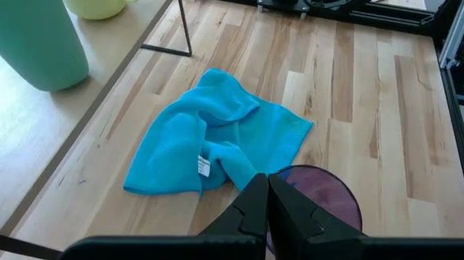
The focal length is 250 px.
[request] Does the blue cloth near 222,125 lie left or right of the jaws?
[reply] left
[request] gripper pushed 21 centimeters where it points... still short of the blue cloth near 222,125? Answer yes or no.
[reply] Yes.
